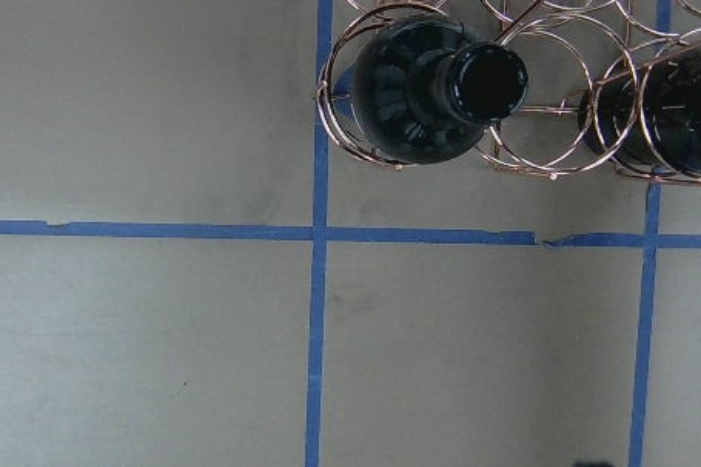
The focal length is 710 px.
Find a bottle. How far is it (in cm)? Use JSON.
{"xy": [432, 83], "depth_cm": 27.4}
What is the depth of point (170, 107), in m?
0.492
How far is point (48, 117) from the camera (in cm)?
49.0
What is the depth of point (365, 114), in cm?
33.8
